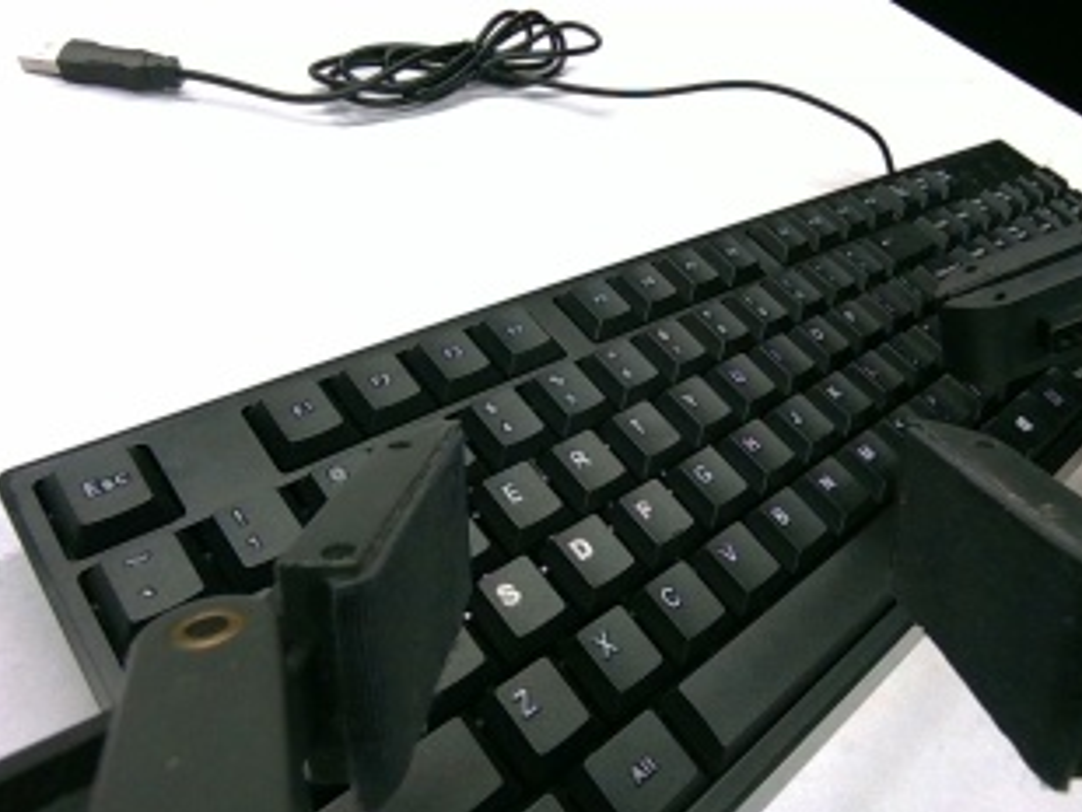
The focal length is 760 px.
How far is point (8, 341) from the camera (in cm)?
17.7
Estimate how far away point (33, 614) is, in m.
0.141
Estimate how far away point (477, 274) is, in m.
0.239
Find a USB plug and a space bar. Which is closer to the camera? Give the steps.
USB plug: at (89, 61), depth ≈ 24.6 cm
Space bar: at (761, 673), depth ≈ 15.2 cm
Comparison: 15.2 < 24.6
Answer: space bar
